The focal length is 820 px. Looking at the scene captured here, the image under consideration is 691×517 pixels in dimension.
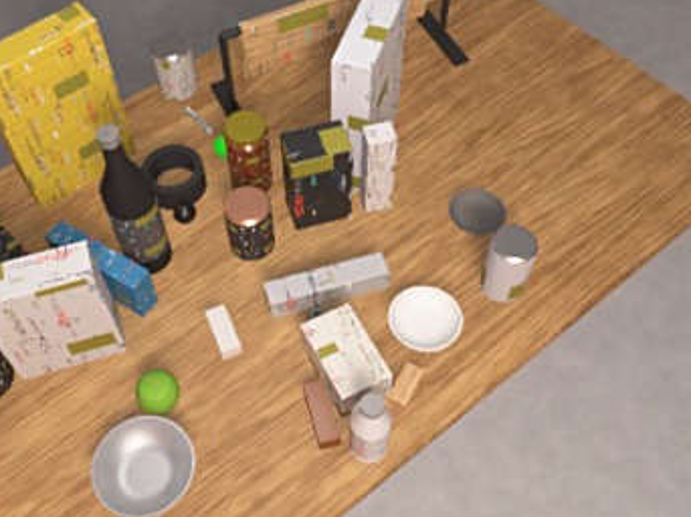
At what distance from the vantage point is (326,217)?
1.332 m

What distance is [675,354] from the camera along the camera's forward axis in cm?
210.6

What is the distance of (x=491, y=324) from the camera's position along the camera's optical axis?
1252mm

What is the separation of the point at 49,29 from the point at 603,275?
917 mm

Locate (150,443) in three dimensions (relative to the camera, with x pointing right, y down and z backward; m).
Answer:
(-0.274, 0.259, -1.134)

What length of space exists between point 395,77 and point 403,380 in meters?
0.502

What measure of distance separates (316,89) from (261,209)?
378 millimetres

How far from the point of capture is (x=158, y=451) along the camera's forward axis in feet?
3.710

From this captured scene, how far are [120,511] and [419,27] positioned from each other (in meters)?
1.052

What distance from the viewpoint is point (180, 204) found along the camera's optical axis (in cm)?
131.5

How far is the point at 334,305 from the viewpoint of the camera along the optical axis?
49.77 inches

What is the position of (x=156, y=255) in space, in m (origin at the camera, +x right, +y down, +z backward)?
(-0.295, -0.005, -1.254)

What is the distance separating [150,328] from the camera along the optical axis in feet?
4.062

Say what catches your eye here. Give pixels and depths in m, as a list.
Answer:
- jar (247, 150): 1.263 m
- block (322, 415): 1.136 m
- bowl (477, 211): 1.359 m

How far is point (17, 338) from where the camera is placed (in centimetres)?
109.2

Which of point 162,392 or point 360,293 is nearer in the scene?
point 162,392
